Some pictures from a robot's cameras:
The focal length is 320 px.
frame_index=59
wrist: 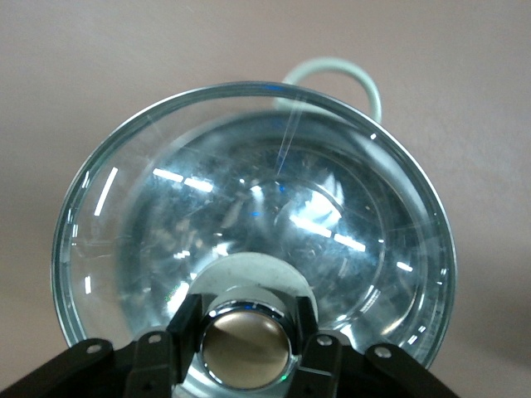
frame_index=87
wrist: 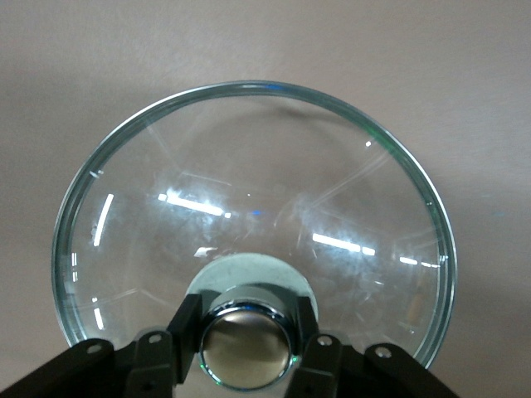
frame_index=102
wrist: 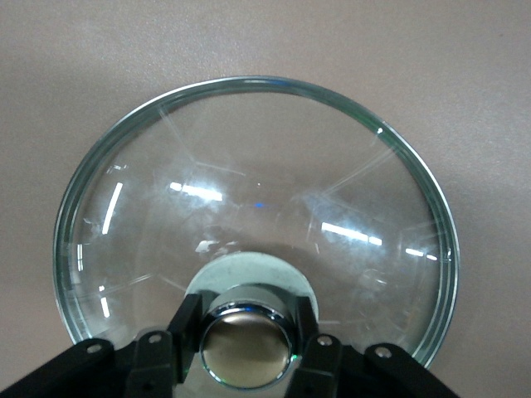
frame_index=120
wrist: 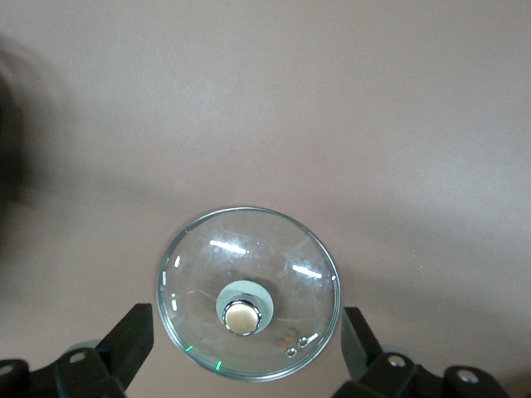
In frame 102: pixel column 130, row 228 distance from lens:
19.9 cm.
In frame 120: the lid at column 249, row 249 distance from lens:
41.3 cm.
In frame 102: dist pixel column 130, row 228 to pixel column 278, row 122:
11.1 cm.
